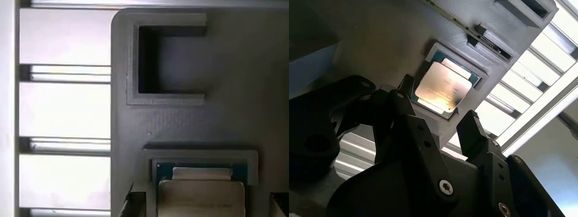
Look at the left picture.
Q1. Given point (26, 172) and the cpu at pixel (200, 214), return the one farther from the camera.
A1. point (26, 172)

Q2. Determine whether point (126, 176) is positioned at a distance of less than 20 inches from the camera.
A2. Yes.

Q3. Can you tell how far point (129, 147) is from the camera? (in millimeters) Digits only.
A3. 190

